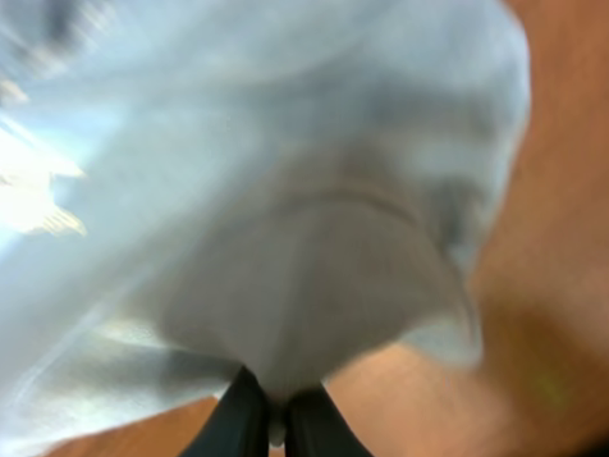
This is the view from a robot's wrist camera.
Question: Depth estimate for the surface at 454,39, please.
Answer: 16.8 cm

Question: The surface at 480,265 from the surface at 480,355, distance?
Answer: 5.0 cm

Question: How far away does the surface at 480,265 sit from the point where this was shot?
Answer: 20.2 cm

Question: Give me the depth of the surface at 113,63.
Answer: 17.6 cm

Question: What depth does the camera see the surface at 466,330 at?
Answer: 21.2 cm

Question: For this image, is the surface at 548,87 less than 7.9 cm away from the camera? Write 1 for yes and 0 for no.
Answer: 0

